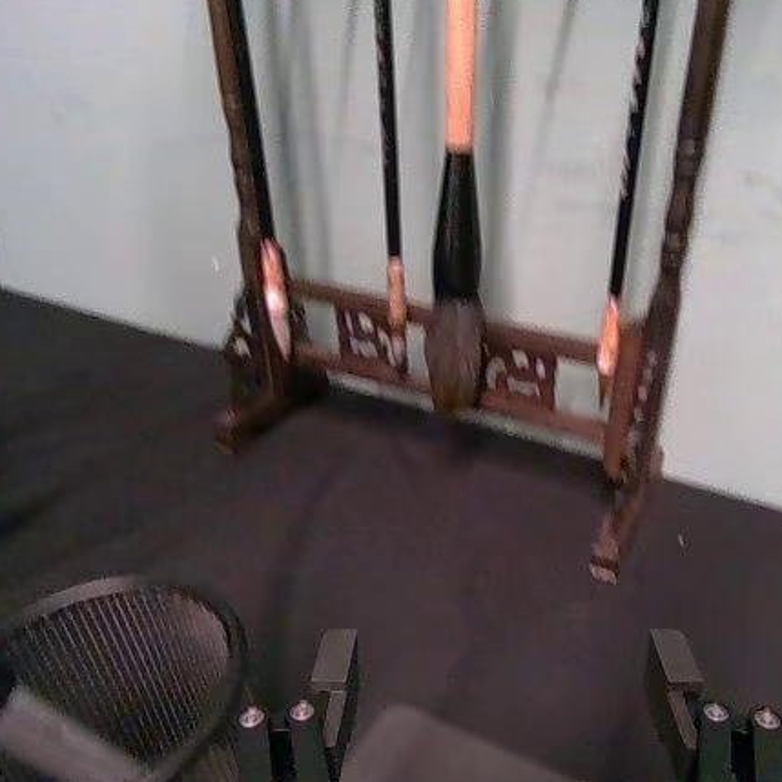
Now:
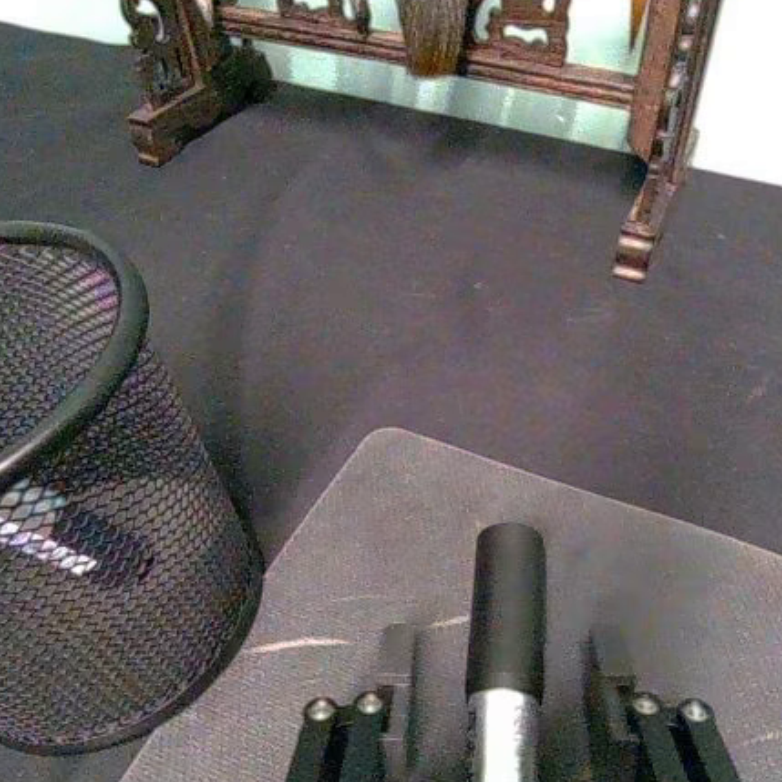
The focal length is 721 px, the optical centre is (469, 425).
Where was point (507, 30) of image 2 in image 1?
[510, 382]
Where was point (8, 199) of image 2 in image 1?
[111, 480]
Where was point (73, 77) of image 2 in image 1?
[170, 373]
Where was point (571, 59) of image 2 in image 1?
[558, 408]
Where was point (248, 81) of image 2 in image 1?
[310, 390]
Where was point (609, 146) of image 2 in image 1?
[592, 457]
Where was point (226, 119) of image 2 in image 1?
[289, 417]
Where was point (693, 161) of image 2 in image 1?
[661, 469]
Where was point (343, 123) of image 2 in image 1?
[381, 424]
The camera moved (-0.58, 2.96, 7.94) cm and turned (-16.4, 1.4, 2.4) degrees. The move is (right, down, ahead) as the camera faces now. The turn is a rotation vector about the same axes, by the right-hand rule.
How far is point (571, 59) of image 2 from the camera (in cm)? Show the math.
In image 1: (558, 408)
Lens distortion: small
With the camera's turn undone = (558, 408) rotated by (16.4, -1.4, -2.4) degrees = (539, 191)
Disparity in y = 191 - 59 = 132 px
Pixels from centre = 191 - 425 = -234 px
Depth = (focal length × move down - pixels from centre × move ahead) / disparity = (721 × 2.96 - (-234) × 7.94) / 132 = (2134.16 - (-1857.96)) / 132 = 3992.12 / 132 = 30.2 cm
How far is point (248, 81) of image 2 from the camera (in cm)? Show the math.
In image 1: (310, 390)
Lens distortion: small
With the camera's turn undone = (310, 390) rotated by (16.4, -1.4, -2.4) degrees = (276, 181)
Disparity in y = 181 - 81 = 100 px
Pixels from centre = 181 - 425 = -244 px
Depth = (focal length × move down - pixels from centre × move ahead) / disparity = (721 × 2.96 - (-244) × 7.94) / 100 = (2134.16 - (-1937.36)) / 100 = 4071.52 / 100 = 40.7 cm
